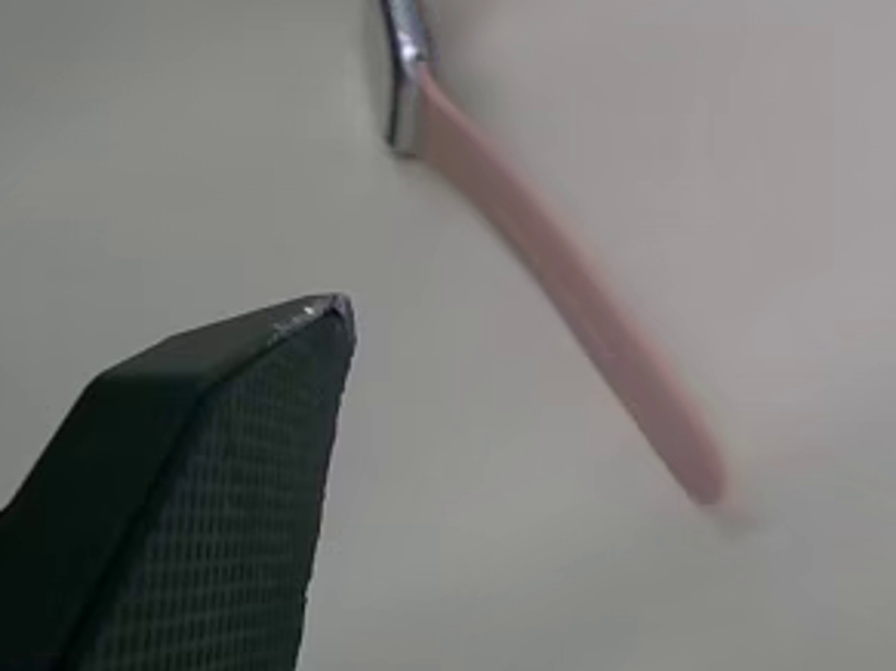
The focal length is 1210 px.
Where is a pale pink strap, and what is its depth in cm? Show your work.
Pixel: (457, 146)
Opposite edges: (422, 104), (726, 488)
Apparent size = sqrt((726 - 422)^2 + (488 - 104)^2) = 490 px
Physical size: about 10.3 cm
Distance = focal length * physical size / apparent size = 1210 * 10.3 / 490 = 25.4 cm
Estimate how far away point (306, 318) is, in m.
0.091
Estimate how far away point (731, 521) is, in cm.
22.0
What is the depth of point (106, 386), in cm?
7.1
